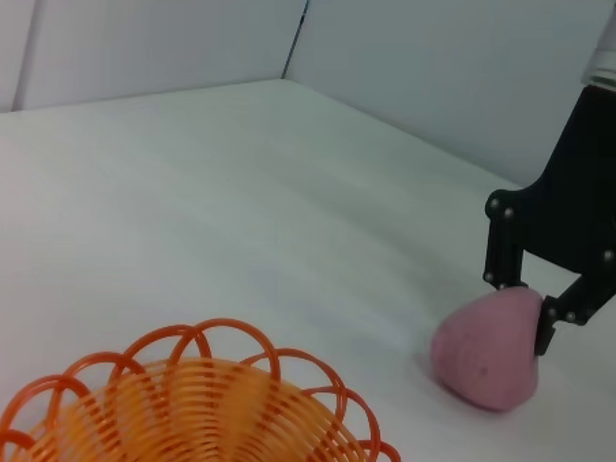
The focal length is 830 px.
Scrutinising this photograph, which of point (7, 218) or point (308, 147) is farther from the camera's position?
point (308, 147)

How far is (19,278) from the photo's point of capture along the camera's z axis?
1.378 feet

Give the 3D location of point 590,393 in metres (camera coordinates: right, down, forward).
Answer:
(0.173, 0.099, 0.512)

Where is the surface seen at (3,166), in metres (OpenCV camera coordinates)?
(-0.188, -0.040, 0.520)

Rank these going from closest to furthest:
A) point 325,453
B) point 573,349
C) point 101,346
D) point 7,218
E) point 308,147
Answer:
point 325,453, point 101,346, point 7,218, point 573,349, point 308,147

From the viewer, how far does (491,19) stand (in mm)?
845

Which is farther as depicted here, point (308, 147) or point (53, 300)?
point (308, 147)

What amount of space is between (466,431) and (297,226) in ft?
0.687

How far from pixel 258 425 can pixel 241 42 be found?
1.857ft

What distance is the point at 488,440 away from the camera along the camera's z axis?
0.428 metres

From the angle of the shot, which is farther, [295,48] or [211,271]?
[295,48]

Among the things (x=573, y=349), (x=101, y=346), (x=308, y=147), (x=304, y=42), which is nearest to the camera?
(x=101, y=346)

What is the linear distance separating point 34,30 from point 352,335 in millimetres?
310

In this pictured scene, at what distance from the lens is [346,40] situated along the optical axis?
911 mm

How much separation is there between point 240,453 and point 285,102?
1.877ft

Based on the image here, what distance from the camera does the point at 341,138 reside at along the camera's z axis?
31.68 inches

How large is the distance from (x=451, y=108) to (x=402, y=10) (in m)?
0.117

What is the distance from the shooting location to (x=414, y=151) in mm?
850

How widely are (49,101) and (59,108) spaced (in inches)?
0.39

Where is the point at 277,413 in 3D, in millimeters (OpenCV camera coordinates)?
(-12, 72, 333)

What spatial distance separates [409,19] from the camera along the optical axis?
34.54 inches

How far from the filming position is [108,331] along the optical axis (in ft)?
1.328

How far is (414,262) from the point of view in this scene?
59.8 cm
